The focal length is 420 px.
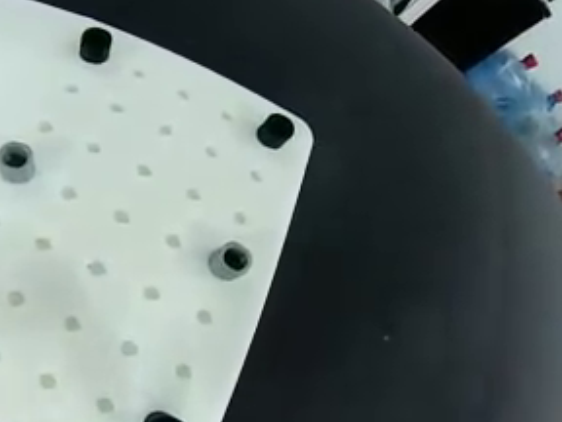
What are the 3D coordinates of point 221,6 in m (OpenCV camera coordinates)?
(-0.024, -0.110, 0.200)

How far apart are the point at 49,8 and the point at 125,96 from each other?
0.061 m

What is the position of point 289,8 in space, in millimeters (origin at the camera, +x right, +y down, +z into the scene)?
(12, -120, 226)

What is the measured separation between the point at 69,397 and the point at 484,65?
1892mm

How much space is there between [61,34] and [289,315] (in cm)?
14.9

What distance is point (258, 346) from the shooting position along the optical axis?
14.7cm

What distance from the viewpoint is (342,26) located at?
24.4 centimetres

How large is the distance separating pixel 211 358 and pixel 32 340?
2.36 inches

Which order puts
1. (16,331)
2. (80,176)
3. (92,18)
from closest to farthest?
1. (16,331)
2. (80,176)
3. (92,18)

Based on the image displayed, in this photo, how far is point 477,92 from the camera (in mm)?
314

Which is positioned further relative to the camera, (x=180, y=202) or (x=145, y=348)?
(x=180, y=202)

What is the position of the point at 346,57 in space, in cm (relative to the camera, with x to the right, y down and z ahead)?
(4.2, -9.1, 23.2)

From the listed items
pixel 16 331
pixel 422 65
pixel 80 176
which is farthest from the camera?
pixel 422 65

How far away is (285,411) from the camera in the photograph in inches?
5.69

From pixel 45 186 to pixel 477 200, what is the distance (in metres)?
0.247

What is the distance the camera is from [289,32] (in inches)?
8.52

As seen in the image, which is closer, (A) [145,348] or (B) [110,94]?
(A) [145,348]

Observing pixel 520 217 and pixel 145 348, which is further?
pixel 520 217

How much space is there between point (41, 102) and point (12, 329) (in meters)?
0.084

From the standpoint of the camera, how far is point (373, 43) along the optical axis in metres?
0.254

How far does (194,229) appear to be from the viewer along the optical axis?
14.4 cm

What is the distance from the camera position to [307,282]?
0.166 meters

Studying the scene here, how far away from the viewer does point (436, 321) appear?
0.200 meters
